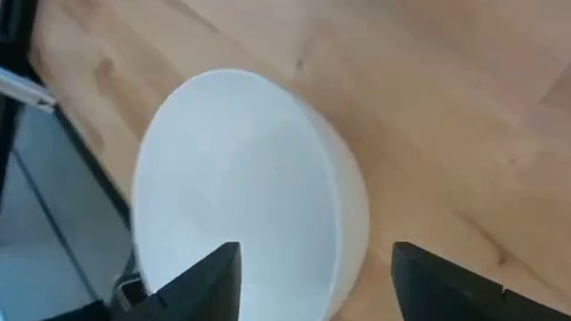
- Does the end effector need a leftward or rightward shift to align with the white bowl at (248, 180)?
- Easy: left.
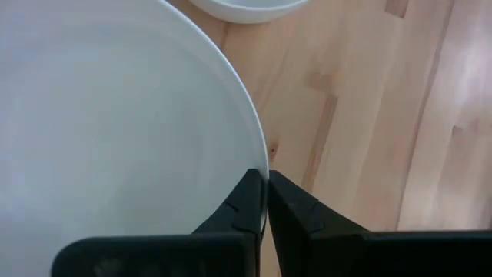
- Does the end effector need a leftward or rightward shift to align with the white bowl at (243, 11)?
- Easy: left.
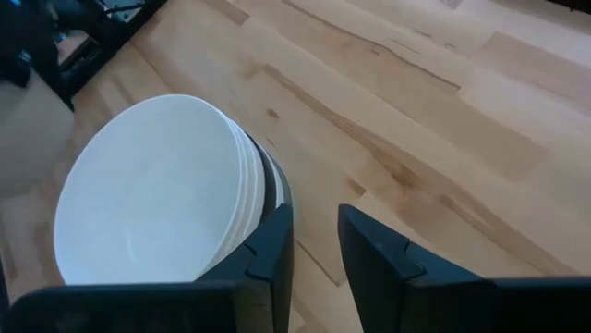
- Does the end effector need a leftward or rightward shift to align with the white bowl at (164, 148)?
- Easy: left.
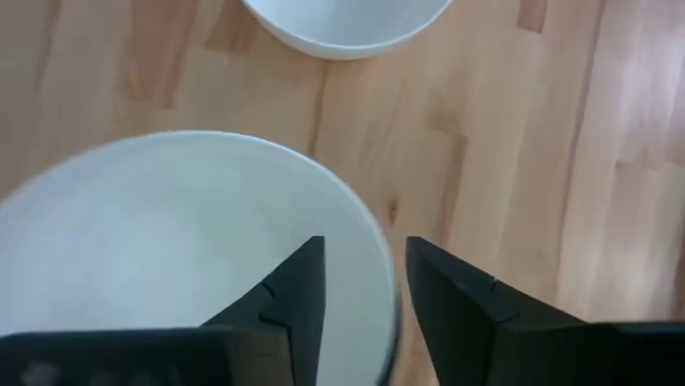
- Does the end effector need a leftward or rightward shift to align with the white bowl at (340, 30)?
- Easy: left.
